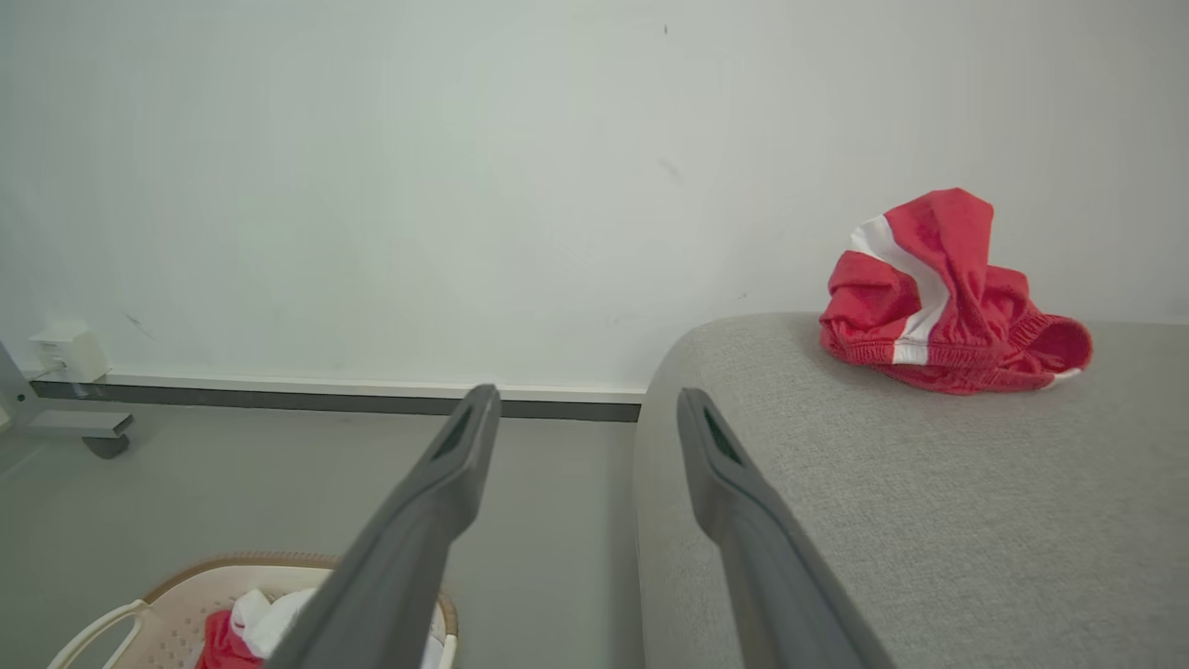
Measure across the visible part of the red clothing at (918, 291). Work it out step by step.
Real size ≈ 14.6 cm
Edge pixels: (866, 223), (995, 390)
Apparent size = √((995 - 866)² + (390 - 223)²) = 211 px
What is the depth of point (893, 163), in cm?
59.1
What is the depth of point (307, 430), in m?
0.811
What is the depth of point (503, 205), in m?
0.642
